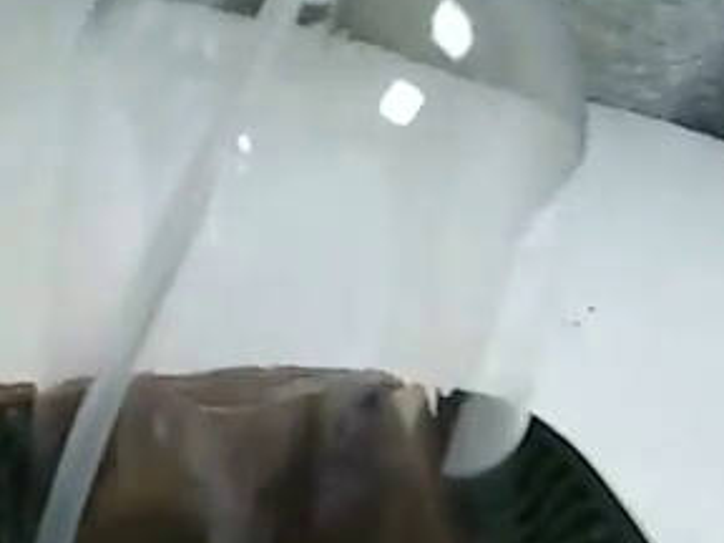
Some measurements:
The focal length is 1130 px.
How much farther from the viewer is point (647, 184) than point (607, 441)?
64 millimetres
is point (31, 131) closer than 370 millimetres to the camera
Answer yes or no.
Yes
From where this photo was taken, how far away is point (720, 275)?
279 millimetres
